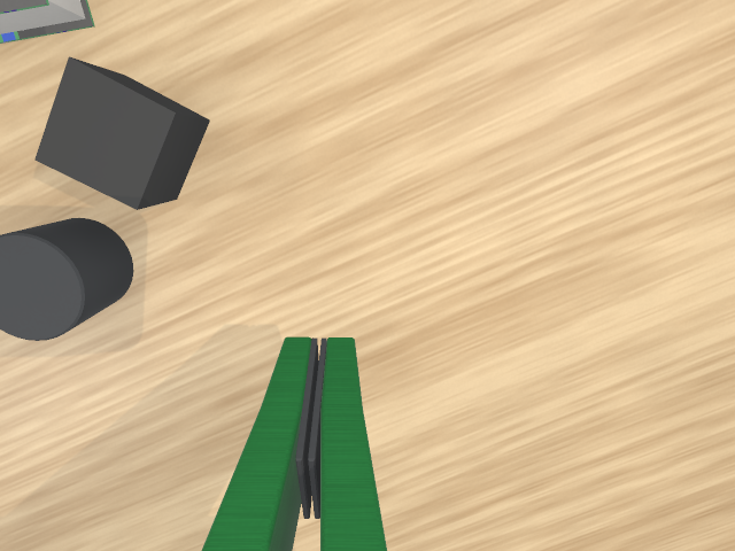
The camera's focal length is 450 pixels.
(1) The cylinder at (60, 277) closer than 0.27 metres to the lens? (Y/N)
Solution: Y
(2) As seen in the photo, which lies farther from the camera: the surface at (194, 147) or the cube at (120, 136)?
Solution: the surface at (194, 147)
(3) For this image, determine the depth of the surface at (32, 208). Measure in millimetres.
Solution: 142 millimetres
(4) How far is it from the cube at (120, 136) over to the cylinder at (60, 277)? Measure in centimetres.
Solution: 4.1 centimetres
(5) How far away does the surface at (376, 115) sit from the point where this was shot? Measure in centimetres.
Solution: 13.6 centimetres
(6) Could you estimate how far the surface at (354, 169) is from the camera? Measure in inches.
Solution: 5.5 inches
